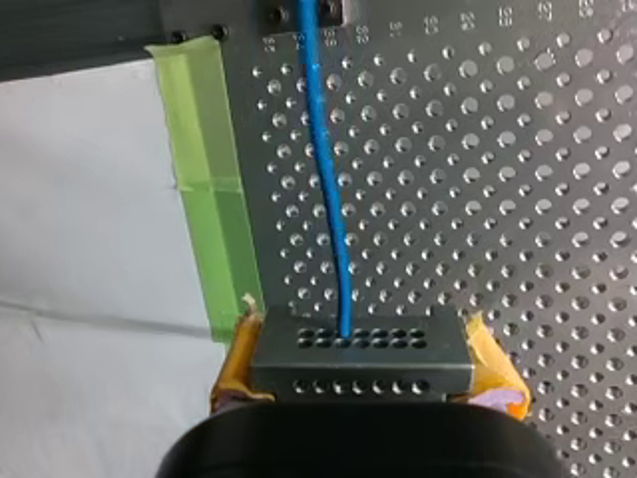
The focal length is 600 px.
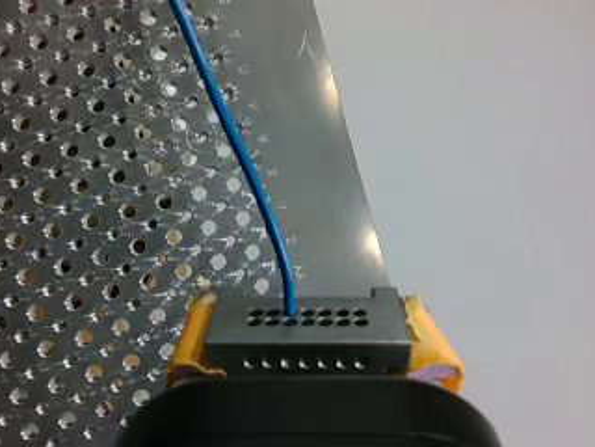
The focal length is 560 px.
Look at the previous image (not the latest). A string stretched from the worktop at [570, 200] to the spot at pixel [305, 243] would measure 17.0 centimetres.
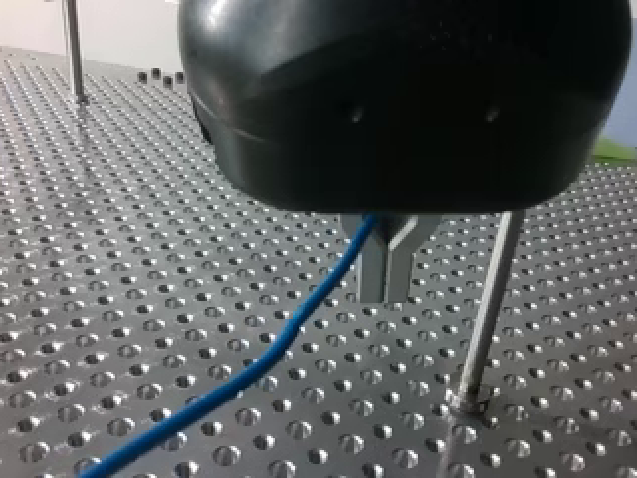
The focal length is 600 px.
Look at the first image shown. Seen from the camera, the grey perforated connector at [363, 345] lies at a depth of 11.3 centimetres.
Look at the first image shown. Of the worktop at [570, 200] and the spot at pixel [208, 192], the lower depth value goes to the worktop at [570, 200].
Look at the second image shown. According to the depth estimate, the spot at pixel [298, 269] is 31.8 centimetres from the camera.
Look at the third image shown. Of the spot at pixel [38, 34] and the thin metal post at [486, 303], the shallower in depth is the thin metal post at [486, 303].
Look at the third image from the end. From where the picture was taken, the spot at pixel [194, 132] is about 41.3 centimetres away.
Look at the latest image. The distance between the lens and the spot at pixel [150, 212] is 37.9 centimetres.
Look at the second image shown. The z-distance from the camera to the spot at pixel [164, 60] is 31.3 centimetres.
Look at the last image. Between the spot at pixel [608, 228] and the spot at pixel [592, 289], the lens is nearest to the spot at pixel [592, 289].
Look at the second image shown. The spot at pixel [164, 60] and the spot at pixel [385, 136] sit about 14.1 centimetres from each other.
